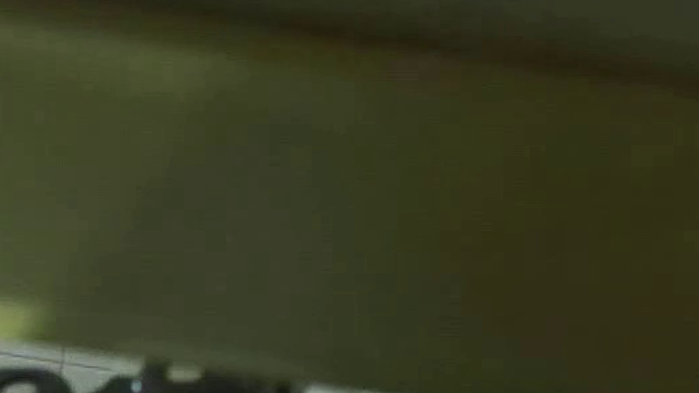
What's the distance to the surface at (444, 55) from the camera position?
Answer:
6.7 cm
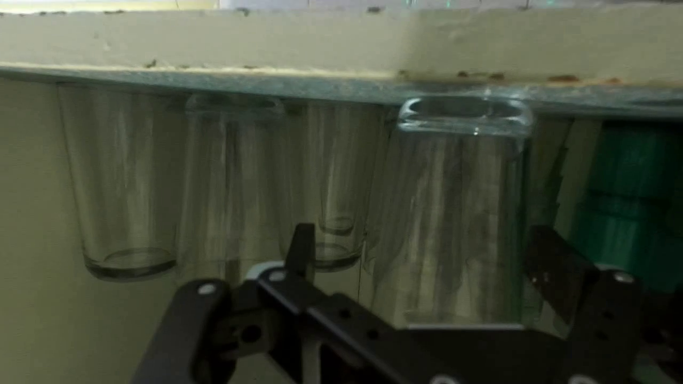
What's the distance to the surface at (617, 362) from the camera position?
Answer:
7.6 cm
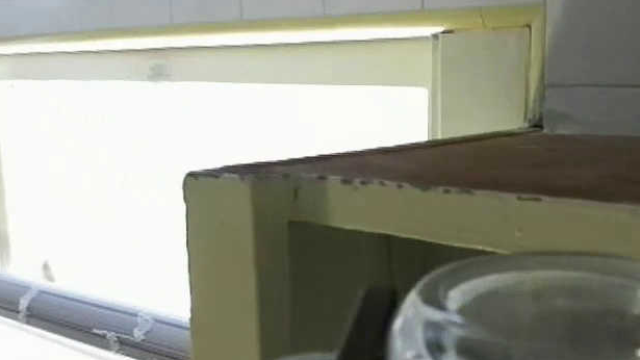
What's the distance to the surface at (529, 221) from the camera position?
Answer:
25.5 cm
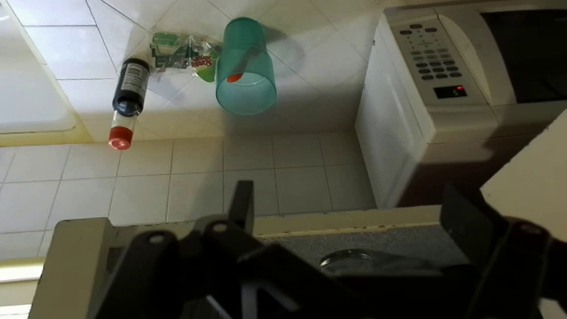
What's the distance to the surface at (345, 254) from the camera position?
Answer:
41.0 cm
